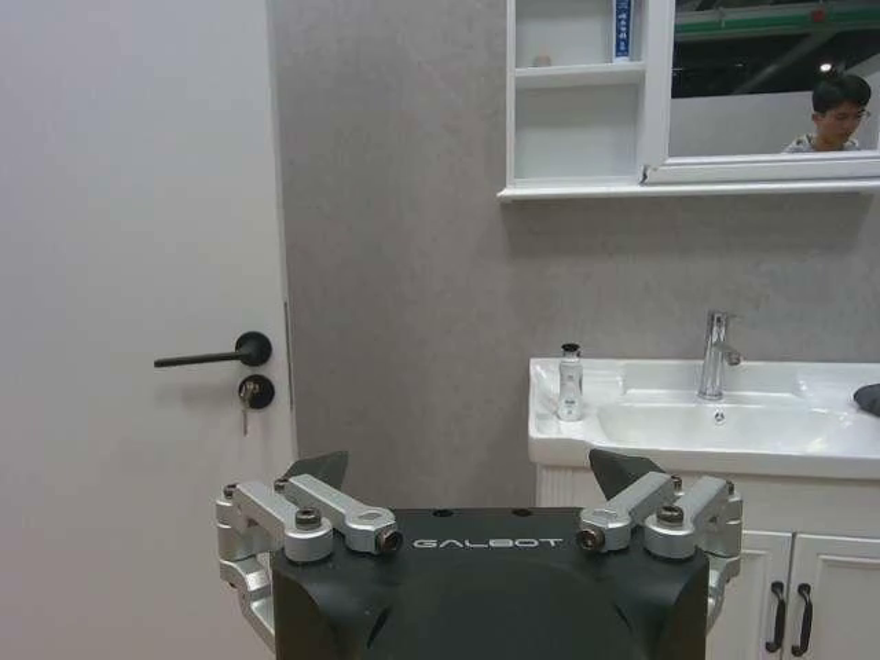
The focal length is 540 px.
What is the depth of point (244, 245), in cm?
77.3
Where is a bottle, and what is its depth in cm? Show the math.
Pixel: (569, 411)
Opposite edges: (569, 344), (569, 420)
Size in the image = 420 - 344 = 76 px
Real size: about 14.5 cm
Depth = focal length * real size / size in the image = 540 * 14.5 / 76 = 103.0 cm
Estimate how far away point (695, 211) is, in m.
1.180
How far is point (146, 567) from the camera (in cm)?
88.0
